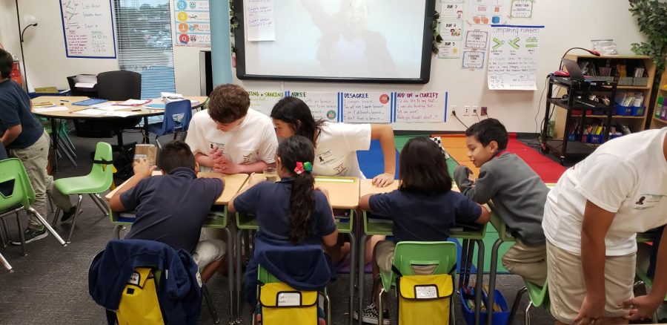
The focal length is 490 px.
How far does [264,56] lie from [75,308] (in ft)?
12.7

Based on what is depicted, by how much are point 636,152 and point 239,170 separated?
1884 mm

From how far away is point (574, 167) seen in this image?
164 centimetres

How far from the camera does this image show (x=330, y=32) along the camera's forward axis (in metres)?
5.71

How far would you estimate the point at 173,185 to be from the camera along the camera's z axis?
2.12m

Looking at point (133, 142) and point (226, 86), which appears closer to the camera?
point (226, 86)

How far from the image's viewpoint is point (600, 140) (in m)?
5.85

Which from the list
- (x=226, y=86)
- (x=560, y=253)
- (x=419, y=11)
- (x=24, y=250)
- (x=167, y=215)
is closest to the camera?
(x=560, y=253)

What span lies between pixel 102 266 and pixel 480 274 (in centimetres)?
166

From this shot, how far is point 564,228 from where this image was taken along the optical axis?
1630 millimetres

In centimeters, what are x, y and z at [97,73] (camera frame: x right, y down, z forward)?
(-311, -118, 640)

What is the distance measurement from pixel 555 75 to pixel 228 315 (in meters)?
4.58

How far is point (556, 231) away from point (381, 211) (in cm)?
70

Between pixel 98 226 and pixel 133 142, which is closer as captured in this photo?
pixel 98 226

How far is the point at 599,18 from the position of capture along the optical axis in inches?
229

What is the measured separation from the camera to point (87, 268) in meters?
2.96

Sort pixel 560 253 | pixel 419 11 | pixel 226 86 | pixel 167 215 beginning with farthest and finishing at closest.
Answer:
pixel 419 11
pixel 226 86
pixel 167 215
pixel 560 253

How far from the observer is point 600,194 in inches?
56.0

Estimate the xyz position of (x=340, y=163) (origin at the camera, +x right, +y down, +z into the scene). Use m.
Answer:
(0.04, 0.01, 2.70)

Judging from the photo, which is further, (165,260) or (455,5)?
(455,5)

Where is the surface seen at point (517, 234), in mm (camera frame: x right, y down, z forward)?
(810, 318, 2137)

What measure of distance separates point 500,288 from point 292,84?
3879 millimetres

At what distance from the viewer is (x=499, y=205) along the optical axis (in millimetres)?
2186
